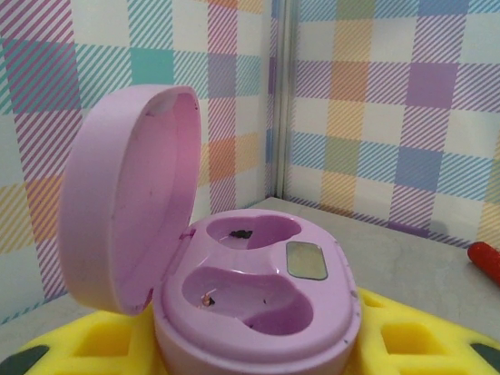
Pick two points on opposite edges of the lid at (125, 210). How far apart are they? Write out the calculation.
Real size ≈ 4.0 cm
Edge pixels: (111, 310), (143, 86)
Apparent size = √((143 − 111)² + (310 − 86)²) = 226 px
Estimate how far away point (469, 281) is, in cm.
56.2
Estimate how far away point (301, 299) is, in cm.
6.8
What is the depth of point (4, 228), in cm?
44.8
